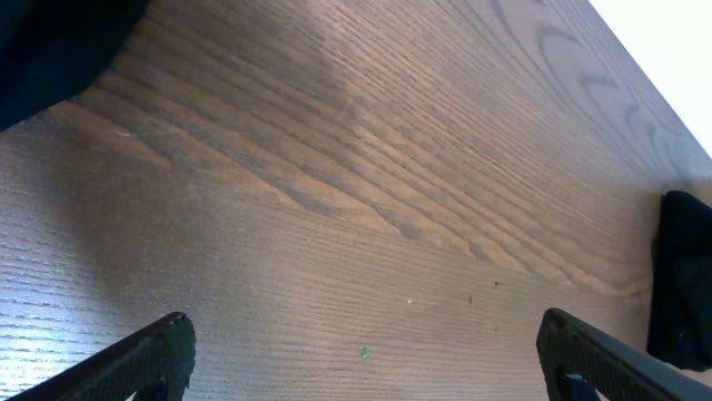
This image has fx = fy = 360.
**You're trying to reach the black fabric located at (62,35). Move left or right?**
left

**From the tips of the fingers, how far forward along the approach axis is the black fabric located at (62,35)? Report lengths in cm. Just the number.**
8.6

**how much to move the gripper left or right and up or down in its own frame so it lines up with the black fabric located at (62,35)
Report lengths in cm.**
11.7 to the left and 6.9 up

